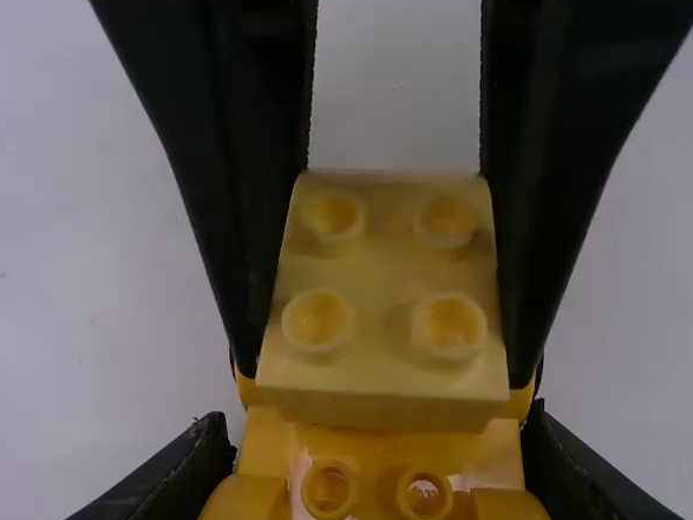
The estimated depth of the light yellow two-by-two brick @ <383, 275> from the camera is 0.068 m.
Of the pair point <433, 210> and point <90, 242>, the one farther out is point <90, 242>.
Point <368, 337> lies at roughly 0.065 m from the camera.
